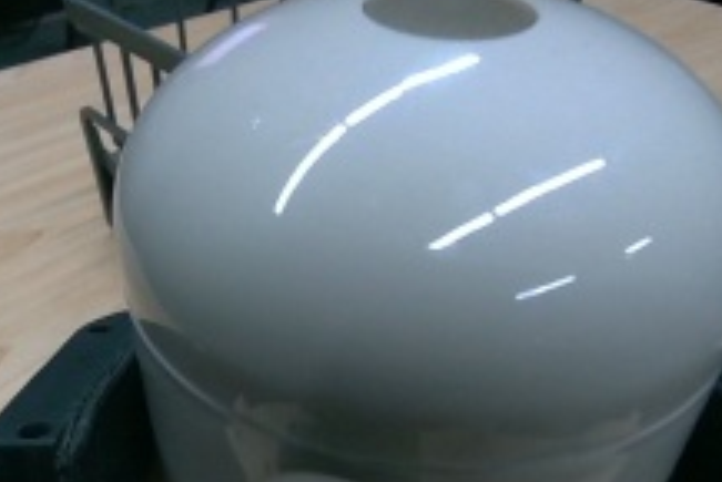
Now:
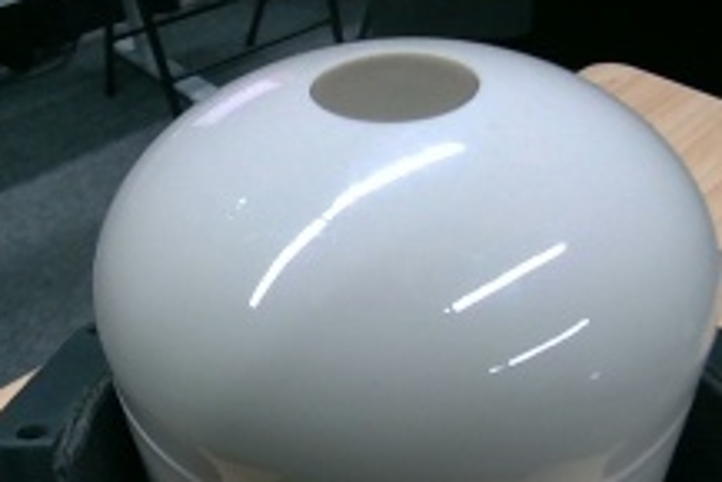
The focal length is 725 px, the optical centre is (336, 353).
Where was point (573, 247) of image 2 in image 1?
moved
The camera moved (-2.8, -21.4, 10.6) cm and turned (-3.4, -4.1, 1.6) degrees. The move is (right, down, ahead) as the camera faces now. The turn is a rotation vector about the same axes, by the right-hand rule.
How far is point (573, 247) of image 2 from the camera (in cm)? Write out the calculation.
Same point in image 1: it moved, so can't triangulate
Depth by eye ≈ 6.1 cm
